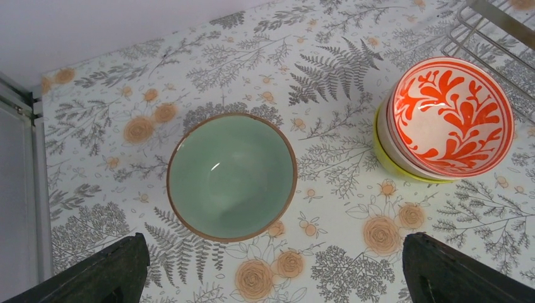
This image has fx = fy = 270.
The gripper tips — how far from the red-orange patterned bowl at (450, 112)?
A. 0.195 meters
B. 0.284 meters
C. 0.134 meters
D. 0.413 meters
B
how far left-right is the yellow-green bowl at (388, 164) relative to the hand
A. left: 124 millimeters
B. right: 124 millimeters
B
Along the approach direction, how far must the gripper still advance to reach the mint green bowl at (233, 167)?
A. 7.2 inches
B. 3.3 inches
A
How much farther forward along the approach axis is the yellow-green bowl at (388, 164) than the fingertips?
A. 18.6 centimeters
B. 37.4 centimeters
A
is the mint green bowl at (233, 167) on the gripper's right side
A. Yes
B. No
B
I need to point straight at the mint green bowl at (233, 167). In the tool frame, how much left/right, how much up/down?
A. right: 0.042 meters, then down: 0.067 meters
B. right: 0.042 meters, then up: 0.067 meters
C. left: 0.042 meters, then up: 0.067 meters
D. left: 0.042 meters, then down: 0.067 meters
D
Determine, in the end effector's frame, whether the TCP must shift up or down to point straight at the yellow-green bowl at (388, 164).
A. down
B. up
A
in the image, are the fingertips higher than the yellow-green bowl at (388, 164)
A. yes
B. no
B
